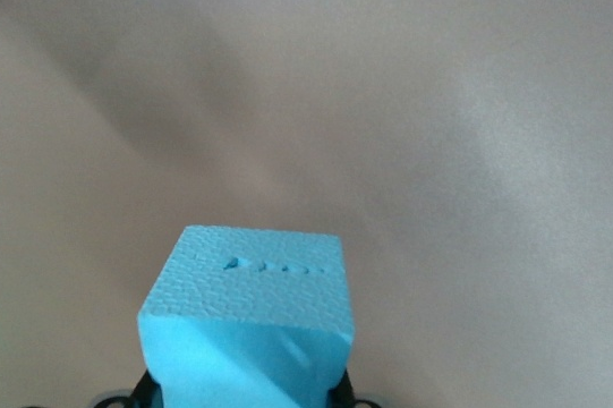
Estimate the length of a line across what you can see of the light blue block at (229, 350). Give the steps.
True size ≈ 5.7 cm
Endpoints: (142, 344), (346, 360)
Apparent size = √((346 - 142)² + (360 - 344)²) = 205 px
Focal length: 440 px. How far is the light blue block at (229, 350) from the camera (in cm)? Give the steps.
Distance = focal length · true size / apparent size = 440 · 5.7 / 205 = 12.2 cm
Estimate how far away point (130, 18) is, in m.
0.235
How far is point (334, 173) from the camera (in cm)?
26.9
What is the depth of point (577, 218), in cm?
26.8
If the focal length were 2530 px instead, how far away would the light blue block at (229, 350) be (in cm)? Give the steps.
Distance = focal length · true size / apparent size = 2530 · 5.7 / 205 = 70.3 cm
